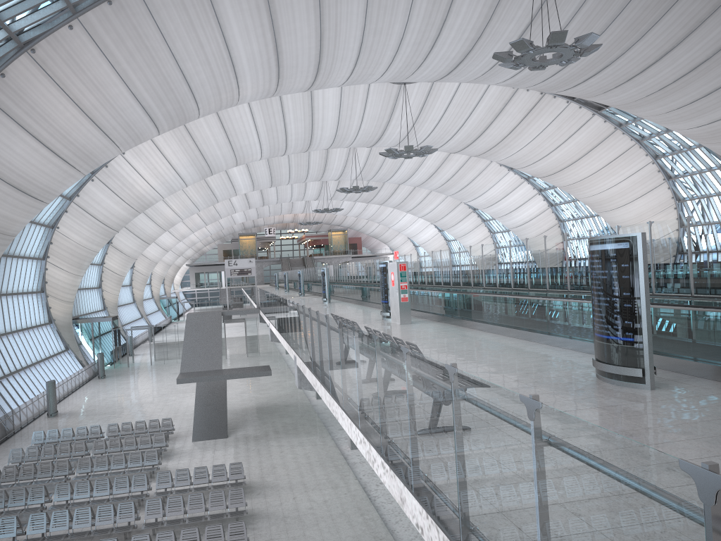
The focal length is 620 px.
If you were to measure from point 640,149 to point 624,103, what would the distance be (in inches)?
504

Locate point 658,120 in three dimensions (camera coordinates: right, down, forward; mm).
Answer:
(18266, -9208, 38249)

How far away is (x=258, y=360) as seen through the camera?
4940 cm

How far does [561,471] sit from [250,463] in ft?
69.6

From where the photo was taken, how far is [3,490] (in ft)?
59.2

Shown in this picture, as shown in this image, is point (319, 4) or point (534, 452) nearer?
point (534, 452)

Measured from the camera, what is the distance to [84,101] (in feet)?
82.2

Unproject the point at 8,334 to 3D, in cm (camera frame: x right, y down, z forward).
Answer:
(-2022, 370, 3591)

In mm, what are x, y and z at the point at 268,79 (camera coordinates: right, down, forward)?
(-4373, -9064, 29717)

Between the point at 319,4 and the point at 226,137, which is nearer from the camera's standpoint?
the point at 319,4

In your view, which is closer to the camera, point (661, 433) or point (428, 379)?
point (428, 379)

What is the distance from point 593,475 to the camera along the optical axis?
2.14 m

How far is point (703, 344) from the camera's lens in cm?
807

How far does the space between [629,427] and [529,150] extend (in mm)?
47479

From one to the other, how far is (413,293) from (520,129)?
3144cm

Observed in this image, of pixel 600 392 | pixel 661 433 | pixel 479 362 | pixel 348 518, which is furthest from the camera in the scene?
pixel 348 518

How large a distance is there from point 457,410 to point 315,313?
6096 mm

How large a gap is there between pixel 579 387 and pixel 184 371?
20345 mm

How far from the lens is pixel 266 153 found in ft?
158

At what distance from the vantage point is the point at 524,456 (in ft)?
8.74

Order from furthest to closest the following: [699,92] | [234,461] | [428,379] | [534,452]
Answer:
1. [699,92]
2. [234,461]
3. [428,379]
4. [534,452]

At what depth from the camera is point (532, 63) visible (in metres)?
24.2

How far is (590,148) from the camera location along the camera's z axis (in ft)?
161
